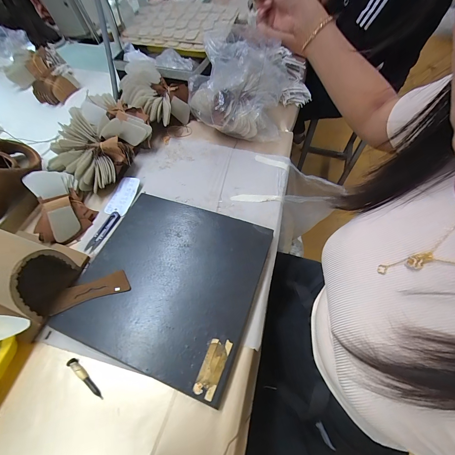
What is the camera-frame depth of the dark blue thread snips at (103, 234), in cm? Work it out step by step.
Opposite edges: (118, 213), (86, 252)
True size across the view ≈ 10.7 cm
Apparent size = √((118 − 86)² + (252 − 213)²) = 50 px
Focal length ≈ 240 px
Depth = focal length × true size ÷ apparent size = 240 × 10.7 ÷ 50 = 51.4 cm
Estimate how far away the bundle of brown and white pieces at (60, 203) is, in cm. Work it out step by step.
Opposite edges: (22, 179), (97, 214)
True size across the view ≈ 17.3 cm
Apparent size = √((97 − 22)² + (214 − 179)²) = 83 px
Depth = focal length × true size ÷ apparent size = 240 × 17.3 ÷ 83 = 50.0 cm
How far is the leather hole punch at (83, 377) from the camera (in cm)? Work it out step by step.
Opposite edges: (67, 361), (102, 398)
True size across the view ≈ 7.9 cm
Apparent size = √((102 − 67)² + (398 − 361)²) = 51 px
Depth = focal length × true size ÷ apparent size = 240 × 7.9 ÷ 51 = 37.2 cm
